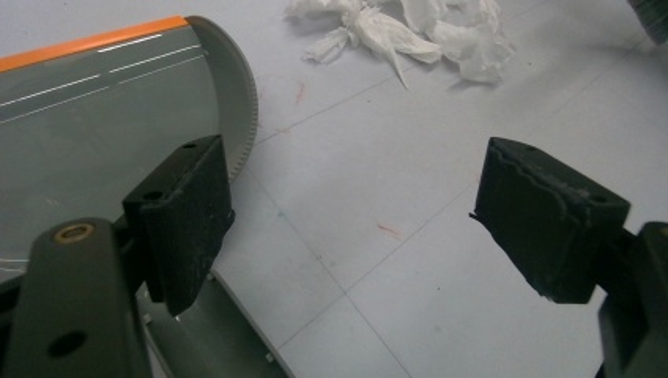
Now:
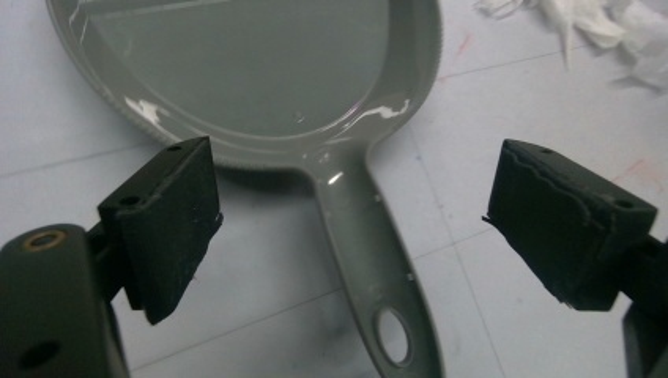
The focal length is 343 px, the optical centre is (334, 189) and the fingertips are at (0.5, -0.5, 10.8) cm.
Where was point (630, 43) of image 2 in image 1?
[449, 53]
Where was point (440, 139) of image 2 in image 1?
[299, 188]
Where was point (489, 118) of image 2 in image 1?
[345, 152]
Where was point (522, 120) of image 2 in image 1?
[379, 144]
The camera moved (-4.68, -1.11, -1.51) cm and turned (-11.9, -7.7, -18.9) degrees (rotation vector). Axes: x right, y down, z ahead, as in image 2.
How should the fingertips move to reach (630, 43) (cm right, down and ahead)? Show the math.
Same point in image 1: (449, 53)
Lens distortion: small
Corrected for the turn = (449, 53) rotated by (11.9, 7.7, 18.9) degrees = (577, 13)
Disparity in x = 577 - 630 = -53 px
Pixels from centre = 577 - 334 = 243 px
Depth = (focal length * move right - pixels from centre * move ahead) / disparity = (343 * (-4.68) - 243 * (-1.51)) / (-53) = (-1605.24 - (-366.93)) / (-53) = -1238.31 / (-53) = 23.4 cm
Right of the camera ~ 20.4 cm
Down from the camera ~ -10.1 cm
From the fingertips = (right, down, depth) - fingertips = (20.4, -10.1, 23.4) - (0.5, -0.5, 10.8) = (19.9, -9.6, 12.6) cm
Would the fingertips close on that exact spot? no
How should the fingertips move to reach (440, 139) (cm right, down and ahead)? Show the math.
Same point in image 1: (299, 188)
Lens distortion: small
Corrected for the turn = (299, 188) rotated by (11.9, 7.7, 18.9) degrees = (358, 113)
Disparity in x = 358 - 440 = -82 px
Pixels from centre = 358 - 334 = 24 px
Depth = (focal length * move right - pixels from centre * move ahead) / disparity = (343 * (-4.68) - 24 * (-1.51)) / (-82) = (-1605.24 - (-36.24)) / (-82) = -1569 / (-82) = 19.1 cm
Right of the camera = (x - centre x) * depth / focal length = (440 - 334) * 19.1 / 343 = 5.9 cm
Down from the camera = (y - centre y) * depth / focal length = (139 - 189) * 19.1 / 343 = -2.8 cm
From the fingertips = (right, down, depth) - fingertips = (5.9, -2.8, 19.1) - (0.5, -0.5, 10.8) = (5.4, -2.3, 8.3) cm
Would the fingertips close on that exact spot? no
